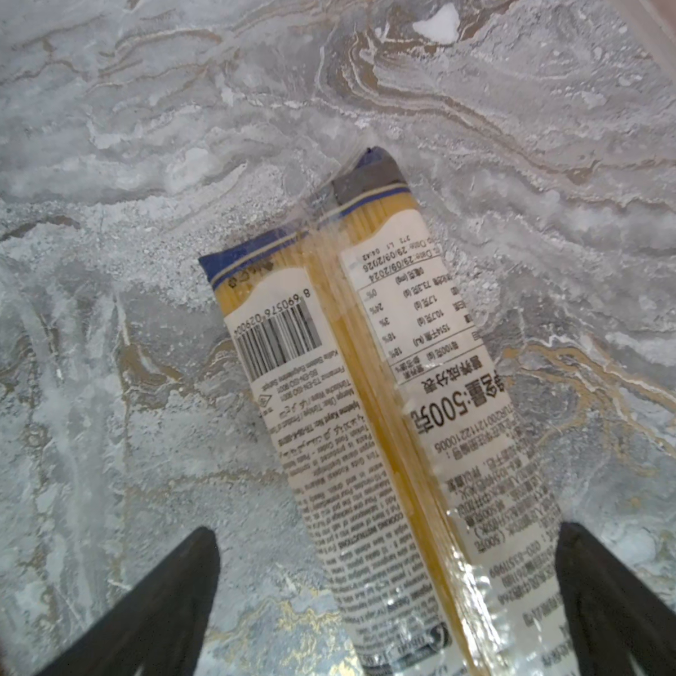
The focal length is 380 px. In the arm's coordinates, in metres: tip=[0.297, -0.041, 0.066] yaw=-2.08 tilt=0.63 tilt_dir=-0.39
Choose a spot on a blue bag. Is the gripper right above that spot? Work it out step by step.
Blue bag: pixel (382, 410)
Where the gripper would land: (387, 506)
Error right in the picture ≈ -0.001 m
Error up in the picture ≈ 0.030 m
Picture right, in the arm's axes = (cos(yaw), sin(yaw)) = (cos(-2.08), sin(-2.08)) = (-0.487, -0.873)
Picture up, in the arm's axes = (-sin(yaw), cos(yaw)) = (0.873, -0.487)
Move = error right * picture right + error up * picture up = -0.001 * (-0.487, -0.873) + 0.030 * (0.873, -0.487) = (0.027, -0.014) m
Goal = tip + move = (0.297, -0.041) + (0.027, -0.014) = (0.324, -0.055) m
Length of the move = sqrt(0.027^2 + (-0.014)^2) = 0.030 m
Lined up (within 0.02 m)? 0.030 >= 0.02, so no
